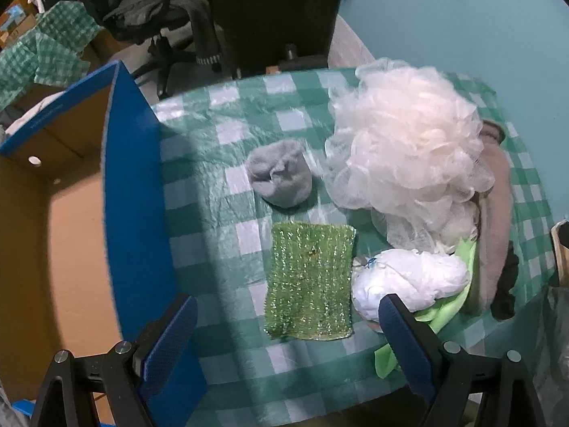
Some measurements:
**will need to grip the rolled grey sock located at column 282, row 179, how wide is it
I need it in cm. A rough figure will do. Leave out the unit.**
5

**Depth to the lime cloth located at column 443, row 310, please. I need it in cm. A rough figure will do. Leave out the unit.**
17

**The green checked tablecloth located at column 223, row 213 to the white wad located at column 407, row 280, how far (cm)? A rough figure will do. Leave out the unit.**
17

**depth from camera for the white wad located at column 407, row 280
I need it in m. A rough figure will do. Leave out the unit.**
0.15

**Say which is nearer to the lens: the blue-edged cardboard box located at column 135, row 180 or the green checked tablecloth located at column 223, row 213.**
blue-edged cardboard box

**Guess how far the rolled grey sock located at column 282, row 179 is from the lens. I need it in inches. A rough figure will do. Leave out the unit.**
8

